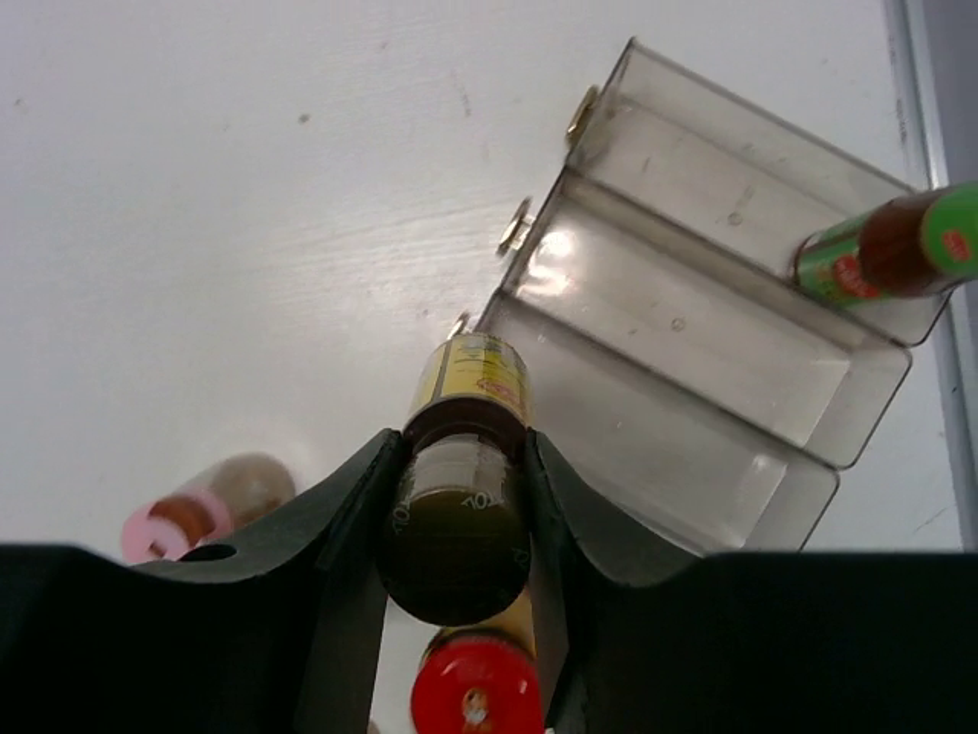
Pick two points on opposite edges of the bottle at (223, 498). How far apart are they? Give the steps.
Physical size ≈ 11.7 cm
Edge pixels: (122, 553), (283, 466)
Size in the image = sqrt((283 - 122)^2 + (553 - 466)^2) = 183 px
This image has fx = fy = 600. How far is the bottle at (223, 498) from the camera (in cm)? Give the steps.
Depth = focal length * physical size / size in the image = 600 * 11.7 / 183 = 38.4 cm
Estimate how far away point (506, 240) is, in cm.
39.8
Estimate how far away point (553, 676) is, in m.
0.088
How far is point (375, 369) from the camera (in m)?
0.413
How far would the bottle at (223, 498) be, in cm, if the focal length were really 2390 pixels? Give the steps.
Depth = focal length * physical size / size in the image = 2390 * 11.7 / 183 = 152.8 cm
